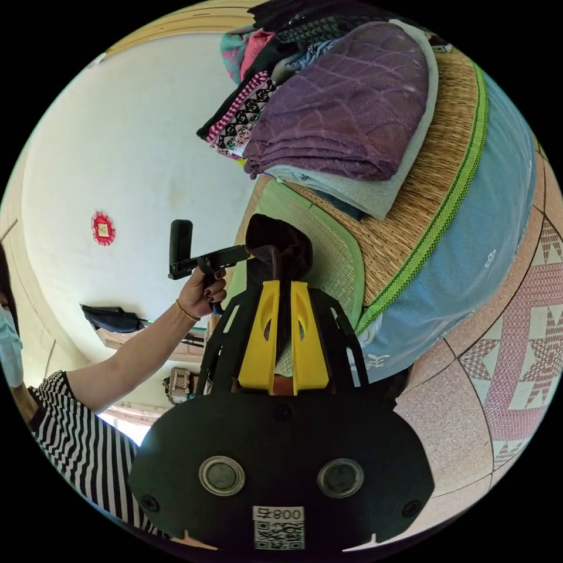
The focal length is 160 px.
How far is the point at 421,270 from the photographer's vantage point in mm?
161

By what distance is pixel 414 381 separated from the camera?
2.242 ft

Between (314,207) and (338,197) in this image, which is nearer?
(338,197)

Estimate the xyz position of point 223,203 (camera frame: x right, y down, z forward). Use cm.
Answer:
(-47.0, -67.3, 116.7)

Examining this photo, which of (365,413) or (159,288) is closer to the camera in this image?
(365,413)

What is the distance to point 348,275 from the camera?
0.868ft

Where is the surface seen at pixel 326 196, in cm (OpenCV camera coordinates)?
(9.1, -18.6, 29.9)

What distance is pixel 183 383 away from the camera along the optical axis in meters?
2.478

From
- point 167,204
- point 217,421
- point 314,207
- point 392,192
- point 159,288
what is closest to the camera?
point 217,421

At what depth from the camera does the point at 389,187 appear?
157 millimetres

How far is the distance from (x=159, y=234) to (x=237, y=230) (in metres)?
0.699

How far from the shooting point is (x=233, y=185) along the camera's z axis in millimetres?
1086

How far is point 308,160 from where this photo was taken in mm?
228

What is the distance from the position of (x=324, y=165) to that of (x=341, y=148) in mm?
64

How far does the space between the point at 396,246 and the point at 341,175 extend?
124 millimetres

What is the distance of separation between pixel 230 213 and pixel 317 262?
3.848ft

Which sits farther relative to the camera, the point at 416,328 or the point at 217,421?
the point at 416,328

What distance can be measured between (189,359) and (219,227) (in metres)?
2.777

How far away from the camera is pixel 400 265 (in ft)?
0.592

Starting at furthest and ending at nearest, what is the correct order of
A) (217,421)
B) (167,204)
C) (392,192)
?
(167,204), (392,192), (217,421)

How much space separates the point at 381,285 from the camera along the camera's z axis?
20.5 centimetres

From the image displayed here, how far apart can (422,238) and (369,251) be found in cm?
8.9

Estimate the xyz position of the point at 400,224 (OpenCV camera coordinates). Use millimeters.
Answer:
(164, -87, 182)
